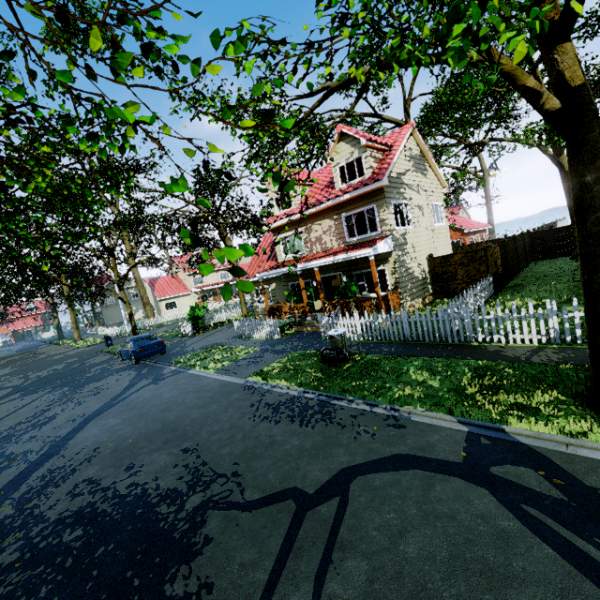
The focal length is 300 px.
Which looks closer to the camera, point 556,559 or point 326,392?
point 556,559

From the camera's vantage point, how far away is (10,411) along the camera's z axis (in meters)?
12.9

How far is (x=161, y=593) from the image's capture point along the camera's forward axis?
3.54 meters

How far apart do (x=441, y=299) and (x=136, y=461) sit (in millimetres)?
14990

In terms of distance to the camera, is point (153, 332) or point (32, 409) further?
point (153, 332)

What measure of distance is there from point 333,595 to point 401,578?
2.43 feet

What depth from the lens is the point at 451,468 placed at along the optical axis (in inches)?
179

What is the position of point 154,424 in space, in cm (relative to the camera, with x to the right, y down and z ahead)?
(-408, 348, 840)

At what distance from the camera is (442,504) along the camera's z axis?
3.95 metres

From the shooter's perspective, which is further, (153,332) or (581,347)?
(153,332)

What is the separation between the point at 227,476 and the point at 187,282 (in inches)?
1853

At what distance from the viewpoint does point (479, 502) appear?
3.87 m

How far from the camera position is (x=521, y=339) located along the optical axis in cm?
845

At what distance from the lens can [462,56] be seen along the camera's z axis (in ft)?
6.98

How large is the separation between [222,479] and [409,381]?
4900 millimetres

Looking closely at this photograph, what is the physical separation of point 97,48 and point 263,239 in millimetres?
23412

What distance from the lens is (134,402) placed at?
1060 centimetres

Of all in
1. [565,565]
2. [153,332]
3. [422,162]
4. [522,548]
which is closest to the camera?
[565,565]

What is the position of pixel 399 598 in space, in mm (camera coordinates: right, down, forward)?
(993, 2968, 2982)

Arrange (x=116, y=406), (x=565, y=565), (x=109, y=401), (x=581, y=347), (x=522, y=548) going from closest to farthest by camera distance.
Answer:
(x=565, y=565)
(x=522, y=548)
(x=581, y=347)
(x=116, y=406)
(x=109, y=401)

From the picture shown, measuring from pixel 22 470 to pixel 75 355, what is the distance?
76.2ft

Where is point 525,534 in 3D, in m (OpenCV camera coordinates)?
(2.52, 2.62, 3.35)

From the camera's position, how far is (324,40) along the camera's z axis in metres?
4.09
